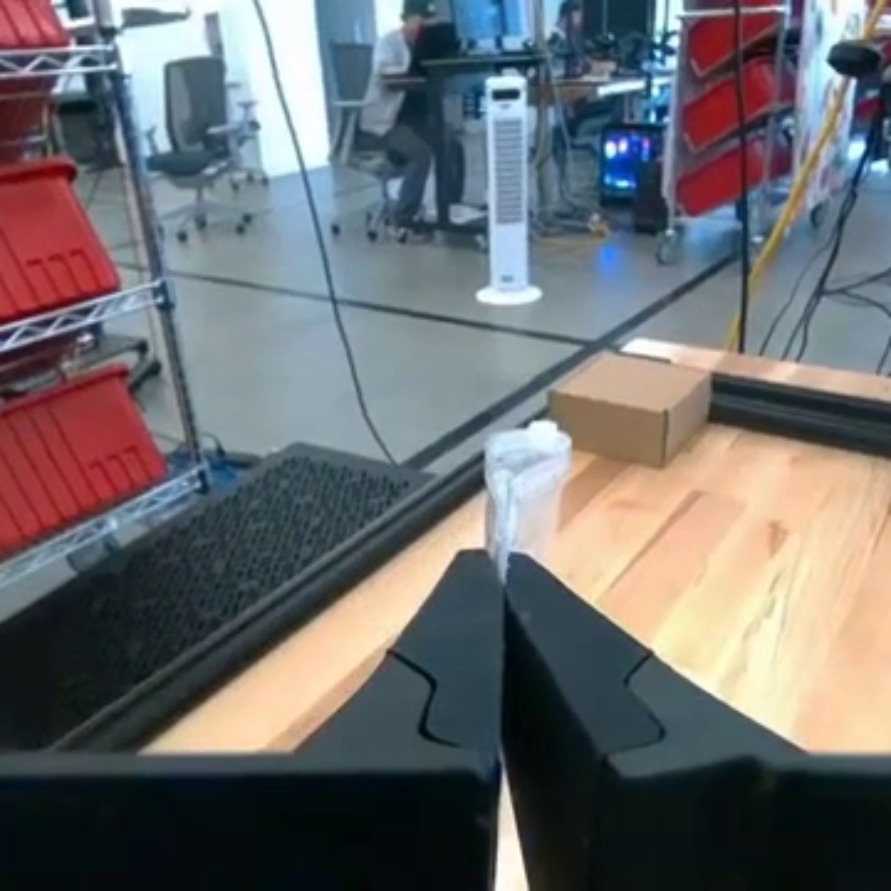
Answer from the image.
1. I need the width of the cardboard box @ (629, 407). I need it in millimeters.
roughly 133 millimeters
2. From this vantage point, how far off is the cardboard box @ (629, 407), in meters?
roughly 0.649 meters
